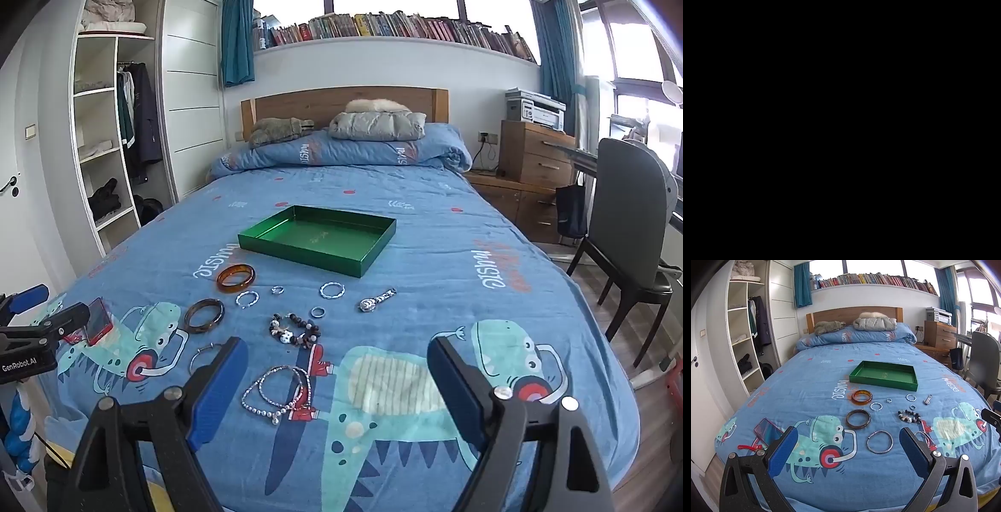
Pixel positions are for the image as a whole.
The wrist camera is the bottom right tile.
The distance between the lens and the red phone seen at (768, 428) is thirty-five centimetres.
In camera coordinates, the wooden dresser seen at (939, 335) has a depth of one hundred twenty-nine centimetres.
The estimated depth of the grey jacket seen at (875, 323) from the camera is one hundred twenty-five centimetres.
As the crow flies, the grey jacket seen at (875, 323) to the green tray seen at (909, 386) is one hundred fifteen centimetres.
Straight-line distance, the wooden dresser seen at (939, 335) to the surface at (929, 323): thirty centimetres.
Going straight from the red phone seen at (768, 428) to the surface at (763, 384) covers forty-nine centimetres.
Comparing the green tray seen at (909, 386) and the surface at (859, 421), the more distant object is the green tray seen at (909, 386).
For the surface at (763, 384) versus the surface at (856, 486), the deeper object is the surface at (763, 384).
